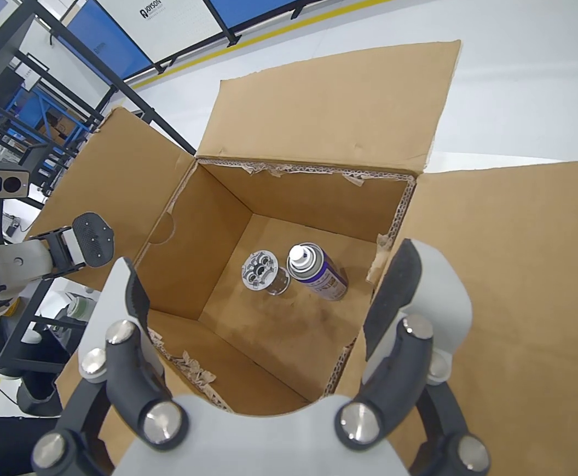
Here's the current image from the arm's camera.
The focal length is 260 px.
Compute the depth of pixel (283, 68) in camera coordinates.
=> Pixel (283, 68) sits about 32 cm away.
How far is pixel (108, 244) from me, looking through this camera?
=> 27 cm.
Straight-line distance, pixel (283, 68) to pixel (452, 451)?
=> It comes to 37 cm.
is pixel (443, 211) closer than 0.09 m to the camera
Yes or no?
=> No
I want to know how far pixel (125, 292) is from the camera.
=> I'd estimate 9 cm.
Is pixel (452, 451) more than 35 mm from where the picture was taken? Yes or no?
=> Yes
